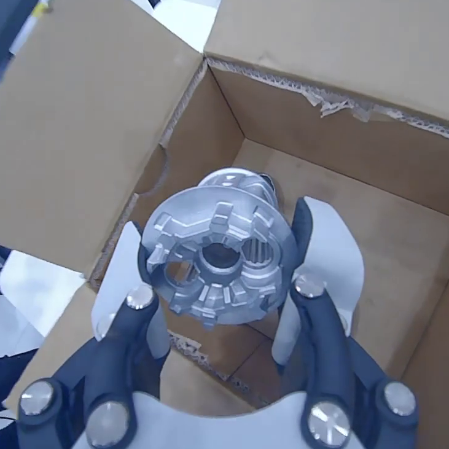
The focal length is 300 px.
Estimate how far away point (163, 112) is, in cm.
26.6
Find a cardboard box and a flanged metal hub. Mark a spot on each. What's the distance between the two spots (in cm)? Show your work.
Cardboard box: pixel (402, 38), depth ≈ 20.3 cm
Flanged metal hub: pixel (191, 236), depth ≈ 10.4 cm
Gap in the image plane ≈ 19.1 cm
Depth gap = 20.3 − 10.4 = 9.9 cm
Straight-line distance = √(gap in the image plane² + depth gap²) = √(19.1² + 9.9²) = 21.5 cm
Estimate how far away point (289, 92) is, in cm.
24.6
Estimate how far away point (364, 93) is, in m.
0.215
